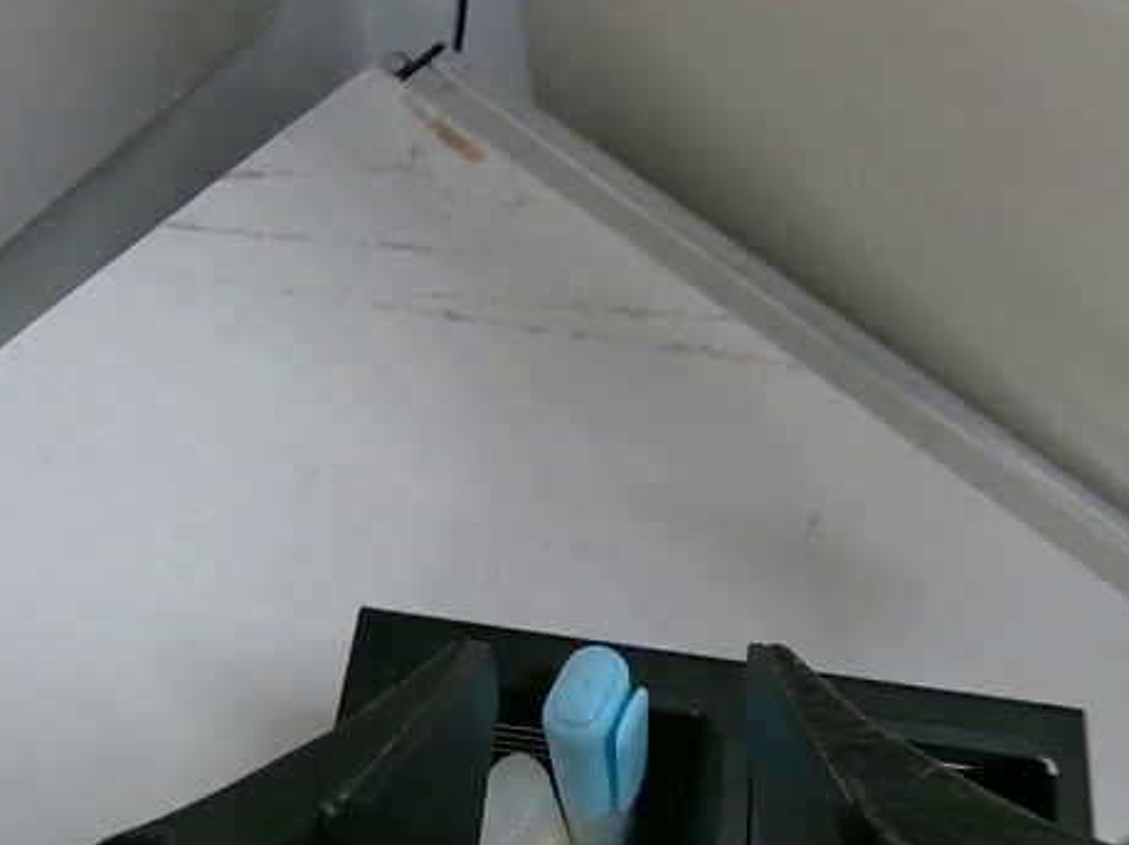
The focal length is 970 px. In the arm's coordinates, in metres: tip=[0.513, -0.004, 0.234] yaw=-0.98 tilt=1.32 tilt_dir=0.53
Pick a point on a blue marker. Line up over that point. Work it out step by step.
Blue marker: at (595, 715)
Spot straight below the gripper: (567, 744)
Offset right in the picture ≈ 0.005 m
Offset up in the picture ≈ 0.006 m
Picture right, in the arm's axes = (cos(yaw), sin(yaw)) = (cos(-0.98), sin(-0.98)) = (0.557, -0.830)
Picture up, in the arm's axes = (-sin(yaw), cos(yaw)) = (0.830, 0.557)
Move = offset right · picture right + offset up · picture up = 0.005 · (0.557, -0.830) + 0.006 · (0.830, 0.557) = (0.008, -0.001) m
New position = tip + move = (0.513, -0.004) + (0.008, -0.001) = (0.521, -0.005) m
Length of the move = √(0.008² + (-0.001)²) = 0.008 m
Lined up already (within 0.02 m)? 0.008 < 0.02, so yes
